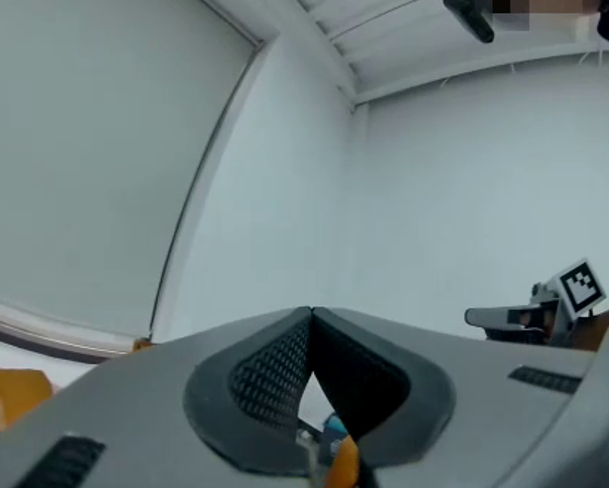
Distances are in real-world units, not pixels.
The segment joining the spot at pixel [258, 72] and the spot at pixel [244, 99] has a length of 22.1 centimetres.
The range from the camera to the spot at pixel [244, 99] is 101.7 centimetres.
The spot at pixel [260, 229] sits 116.1 centimetres from the camera.
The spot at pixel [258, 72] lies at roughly 103.9 centimetres from the camera.
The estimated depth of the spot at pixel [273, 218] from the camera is 122.0 centimetres.
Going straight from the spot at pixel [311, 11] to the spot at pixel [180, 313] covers 208.2 centimetres.
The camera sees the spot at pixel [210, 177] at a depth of 96.7 centimetres.
